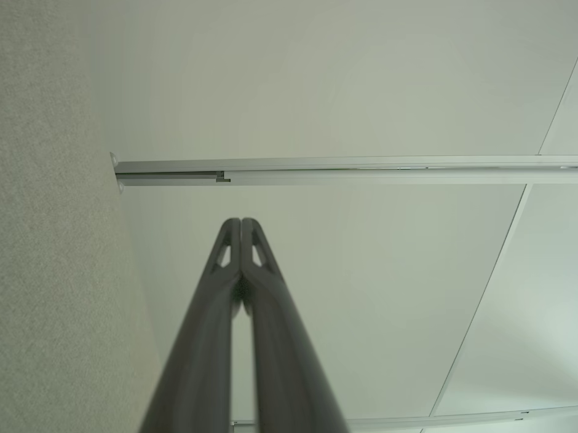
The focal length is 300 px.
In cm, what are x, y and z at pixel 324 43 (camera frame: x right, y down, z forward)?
(7.2, -35.2, 60.4)

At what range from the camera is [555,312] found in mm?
1072

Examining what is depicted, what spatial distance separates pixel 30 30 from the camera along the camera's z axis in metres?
0.202

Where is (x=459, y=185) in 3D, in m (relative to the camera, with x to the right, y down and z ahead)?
(0.427, -0.080, 0.812)

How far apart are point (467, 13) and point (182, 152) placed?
0.657m

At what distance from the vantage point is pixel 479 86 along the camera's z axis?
696mm

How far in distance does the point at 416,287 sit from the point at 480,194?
12.48 inches

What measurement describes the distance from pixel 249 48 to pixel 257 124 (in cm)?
15.4

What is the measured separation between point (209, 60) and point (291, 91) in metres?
0.182

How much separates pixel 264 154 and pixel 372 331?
0.702m

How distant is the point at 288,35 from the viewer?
1.924 ft

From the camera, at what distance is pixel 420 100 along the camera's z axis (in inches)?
27.25

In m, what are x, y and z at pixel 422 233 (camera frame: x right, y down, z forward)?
(0.359, 0.043, 0.867)

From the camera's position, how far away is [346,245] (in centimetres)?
85.8

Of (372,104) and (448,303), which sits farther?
(448,303)

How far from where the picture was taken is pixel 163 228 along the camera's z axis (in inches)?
29.85

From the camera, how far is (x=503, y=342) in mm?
1119

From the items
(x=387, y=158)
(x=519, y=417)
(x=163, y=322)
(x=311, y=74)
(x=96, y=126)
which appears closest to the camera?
(x=96, y=126)

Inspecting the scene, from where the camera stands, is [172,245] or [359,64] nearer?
[359,64]

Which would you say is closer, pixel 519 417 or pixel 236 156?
pixel 236 156

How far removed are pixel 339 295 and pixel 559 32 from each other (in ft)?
2.643

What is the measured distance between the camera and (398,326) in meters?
1.033

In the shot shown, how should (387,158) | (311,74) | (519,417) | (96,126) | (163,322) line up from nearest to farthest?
1. (96,126)
2. (311,74)
3. (387,158)
4. (163,322)
5. (519,417)
